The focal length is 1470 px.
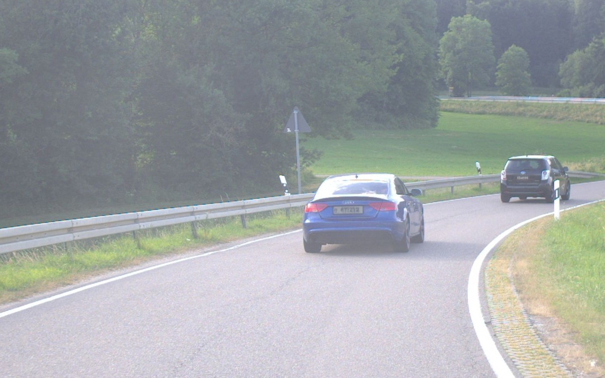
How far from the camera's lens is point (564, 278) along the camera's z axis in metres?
20.4

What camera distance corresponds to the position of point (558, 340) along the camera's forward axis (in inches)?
553

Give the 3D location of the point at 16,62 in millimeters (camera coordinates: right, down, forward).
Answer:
(-13640, -5998, 70194)

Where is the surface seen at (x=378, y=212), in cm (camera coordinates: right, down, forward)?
(125, 38, 2405)

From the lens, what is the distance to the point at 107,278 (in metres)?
20.6

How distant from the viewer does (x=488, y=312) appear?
53.0 feet

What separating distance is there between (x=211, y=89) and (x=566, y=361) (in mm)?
66975

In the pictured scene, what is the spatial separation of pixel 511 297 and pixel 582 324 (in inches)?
118

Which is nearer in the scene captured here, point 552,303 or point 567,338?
point 567,338

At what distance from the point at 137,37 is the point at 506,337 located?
205ft

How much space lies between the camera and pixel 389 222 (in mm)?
24128

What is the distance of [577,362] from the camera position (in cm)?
1227

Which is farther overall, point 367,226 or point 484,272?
point 367,226

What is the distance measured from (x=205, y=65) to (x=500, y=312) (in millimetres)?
63760

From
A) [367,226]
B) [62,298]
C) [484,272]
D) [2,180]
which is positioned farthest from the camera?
[2,180]

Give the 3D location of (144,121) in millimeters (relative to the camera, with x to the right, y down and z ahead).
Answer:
(-7902, -3357, 73681)

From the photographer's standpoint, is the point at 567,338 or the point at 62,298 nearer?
the point at 567,338

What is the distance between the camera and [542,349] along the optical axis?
42.4ft

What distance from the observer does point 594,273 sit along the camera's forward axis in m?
20.0

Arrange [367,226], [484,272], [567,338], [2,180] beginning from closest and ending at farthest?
[567,338] → [484,272] → [367,226] → [2,180]

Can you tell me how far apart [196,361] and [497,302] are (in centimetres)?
624

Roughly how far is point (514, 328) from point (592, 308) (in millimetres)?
1888

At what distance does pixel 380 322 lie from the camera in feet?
49.0
